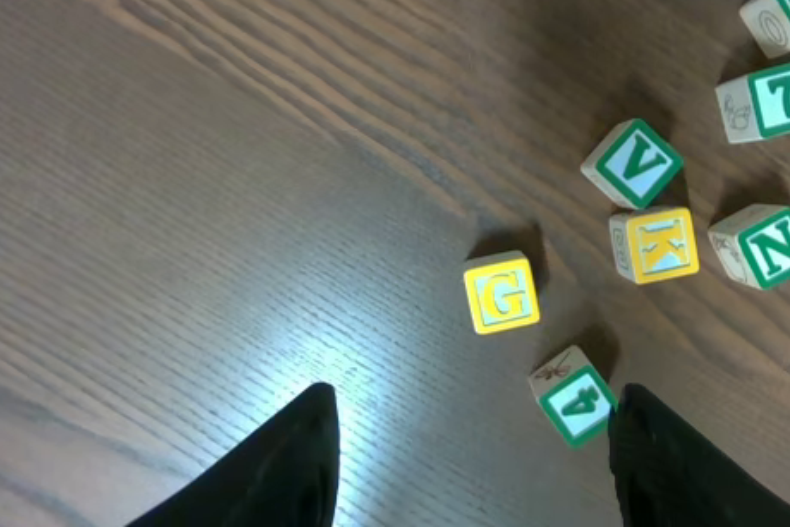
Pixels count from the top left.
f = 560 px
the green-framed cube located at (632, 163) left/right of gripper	right
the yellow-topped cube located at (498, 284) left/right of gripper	right
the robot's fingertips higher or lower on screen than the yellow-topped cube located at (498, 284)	lower
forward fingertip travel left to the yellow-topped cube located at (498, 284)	14.2 centimetres
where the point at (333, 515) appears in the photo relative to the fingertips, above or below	below
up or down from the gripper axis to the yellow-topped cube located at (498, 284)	down
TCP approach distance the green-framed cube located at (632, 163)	16.4 centimetres
